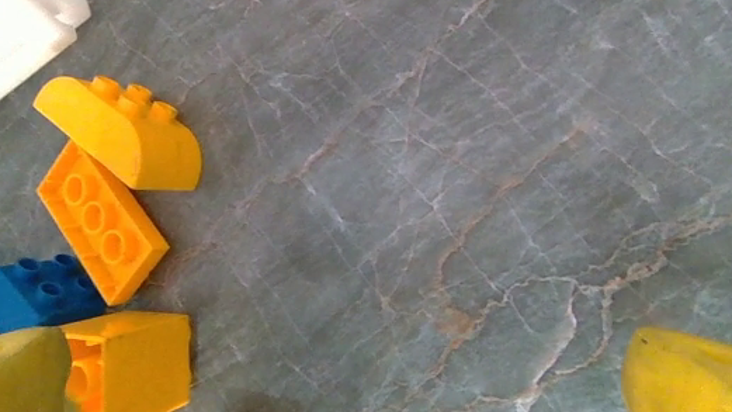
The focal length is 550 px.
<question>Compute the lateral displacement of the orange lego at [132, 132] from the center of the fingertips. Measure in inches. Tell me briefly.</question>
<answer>Close to 2.9 inches left.</answer>
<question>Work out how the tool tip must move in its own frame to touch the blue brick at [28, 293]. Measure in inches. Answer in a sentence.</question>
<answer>In the gripper's frame, the offset from the fingertips to the blue brick at [28, 293] is 4.8 inches left, 2.7 inches down and 3.7 inches forward.</answer>
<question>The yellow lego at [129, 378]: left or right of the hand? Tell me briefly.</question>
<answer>Looks like left.</answer>
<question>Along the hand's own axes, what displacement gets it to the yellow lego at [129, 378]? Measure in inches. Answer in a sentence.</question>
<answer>Shift 2.8 inches left, 2.8 inches down and 2.3 inches forward.</answer>
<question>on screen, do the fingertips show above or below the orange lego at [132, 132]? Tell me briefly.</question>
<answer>In the picture, the fingertips are below the orange lego at [132, 132].</answer>
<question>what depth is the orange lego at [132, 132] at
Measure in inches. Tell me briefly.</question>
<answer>Estimated at 7.3 inches.</answer>
